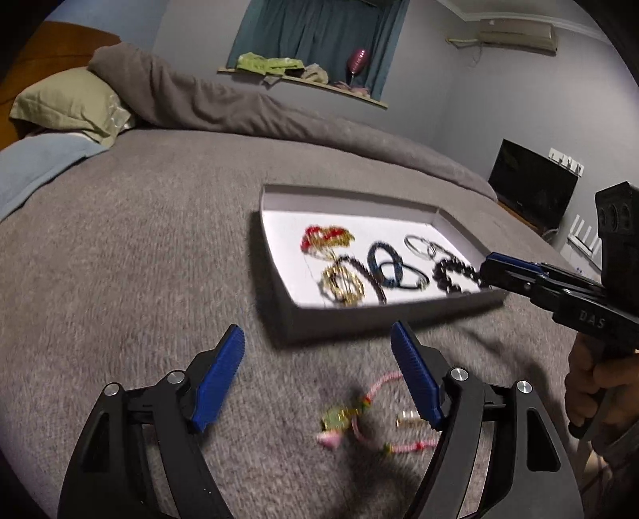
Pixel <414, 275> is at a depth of 10 inches.
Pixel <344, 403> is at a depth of 5 inches.
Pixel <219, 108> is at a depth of 25 inches.
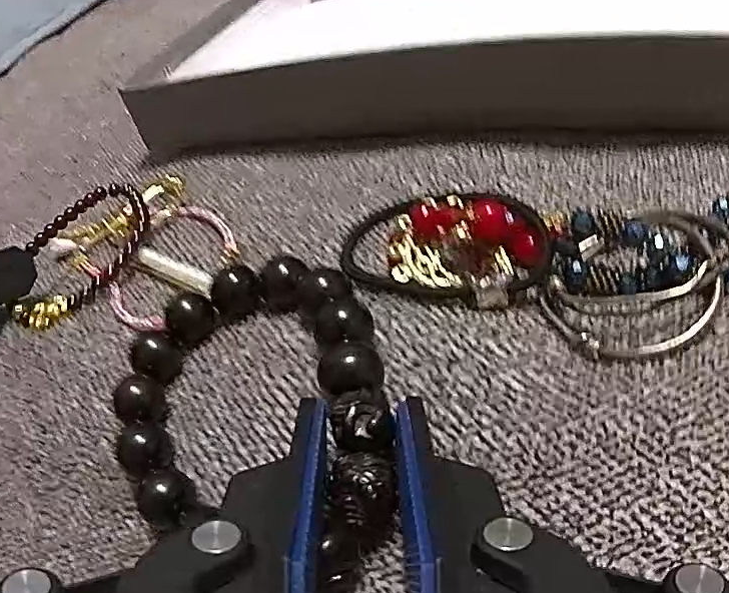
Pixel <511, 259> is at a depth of 6 inches.
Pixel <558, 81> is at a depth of 7 inches.
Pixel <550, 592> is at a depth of 3 inches.
